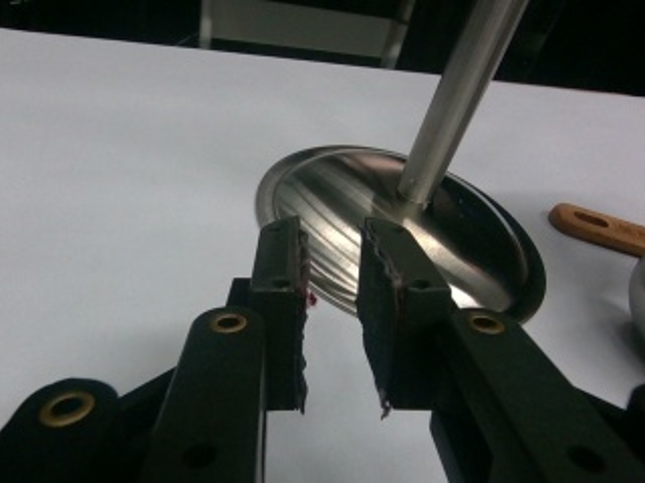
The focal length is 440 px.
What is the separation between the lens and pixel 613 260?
0.834 ft

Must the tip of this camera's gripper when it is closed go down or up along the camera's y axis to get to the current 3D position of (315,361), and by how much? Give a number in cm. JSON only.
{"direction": "down", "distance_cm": 3.5}

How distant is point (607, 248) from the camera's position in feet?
0.863

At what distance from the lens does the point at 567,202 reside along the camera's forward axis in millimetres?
298

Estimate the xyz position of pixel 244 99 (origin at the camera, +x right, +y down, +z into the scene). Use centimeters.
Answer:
(-5.5, -10.0, 30.5)

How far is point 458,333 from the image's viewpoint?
2.74 inches

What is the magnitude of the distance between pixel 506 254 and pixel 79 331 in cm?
19.1

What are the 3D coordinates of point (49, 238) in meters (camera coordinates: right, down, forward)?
(-0.109, -0.001, 0.167)

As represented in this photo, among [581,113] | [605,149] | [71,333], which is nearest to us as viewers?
[71,333]

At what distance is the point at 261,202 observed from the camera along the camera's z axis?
0.705ft

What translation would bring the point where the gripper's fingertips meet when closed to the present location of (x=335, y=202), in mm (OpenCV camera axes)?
(5, -28, 109)

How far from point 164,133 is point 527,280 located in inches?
8.13

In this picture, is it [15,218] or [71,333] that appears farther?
[15,218]

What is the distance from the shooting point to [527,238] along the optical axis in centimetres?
24.0

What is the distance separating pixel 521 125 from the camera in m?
0.391

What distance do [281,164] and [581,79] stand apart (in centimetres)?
151.1

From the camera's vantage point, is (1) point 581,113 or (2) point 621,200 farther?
(1) point 581,113

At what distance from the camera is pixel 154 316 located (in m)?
0.151

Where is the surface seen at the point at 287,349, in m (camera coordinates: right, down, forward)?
(-0.006, 0.019, 0.076)

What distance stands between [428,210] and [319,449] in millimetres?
133

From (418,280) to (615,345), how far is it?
170 millimetres

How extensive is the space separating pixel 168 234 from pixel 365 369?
9.9 cm

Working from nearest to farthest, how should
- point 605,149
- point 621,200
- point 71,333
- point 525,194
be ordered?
point 71,333 → point 525,194 → point 621,200 → point 605,149

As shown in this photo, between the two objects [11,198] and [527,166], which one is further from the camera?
[527,166]

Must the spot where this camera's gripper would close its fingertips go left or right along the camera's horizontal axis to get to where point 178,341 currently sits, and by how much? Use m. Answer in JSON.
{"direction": "left", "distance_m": 0.051}

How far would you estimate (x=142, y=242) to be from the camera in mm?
177

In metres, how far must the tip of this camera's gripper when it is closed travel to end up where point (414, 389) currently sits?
0.042
